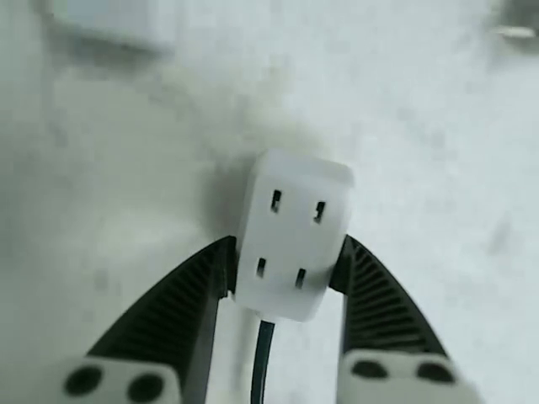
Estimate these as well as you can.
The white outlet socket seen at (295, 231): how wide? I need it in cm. I'd say 3.3 cm.
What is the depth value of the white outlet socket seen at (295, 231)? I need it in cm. Around 11.9 cm.
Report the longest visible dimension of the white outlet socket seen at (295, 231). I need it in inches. About 2.2 in, I think.
